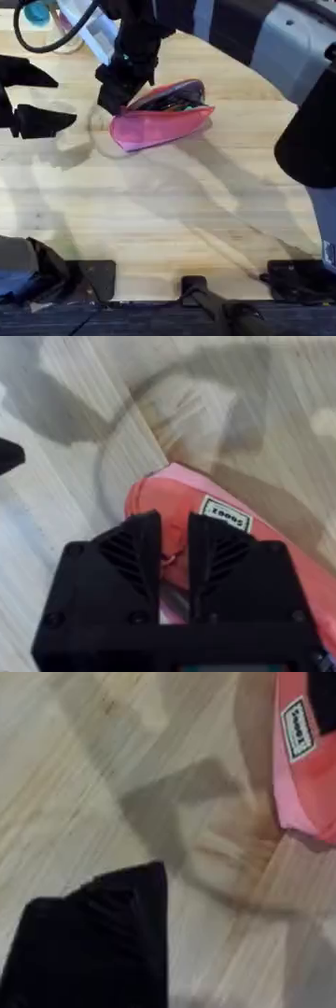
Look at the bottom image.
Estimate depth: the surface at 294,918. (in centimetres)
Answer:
It's 31.1 cm away.
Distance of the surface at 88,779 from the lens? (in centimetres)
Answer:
32.6 cm.
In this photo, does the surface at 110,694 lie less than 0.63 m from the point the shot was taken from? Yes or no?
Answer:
Yes
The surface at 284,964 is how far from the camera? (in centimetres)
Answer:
I'd say 30.0 cm.
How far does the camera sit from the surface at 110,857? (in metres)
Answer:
Approximately 0.309 m.
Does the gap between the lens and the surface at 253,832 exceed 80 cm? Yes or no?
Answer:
No
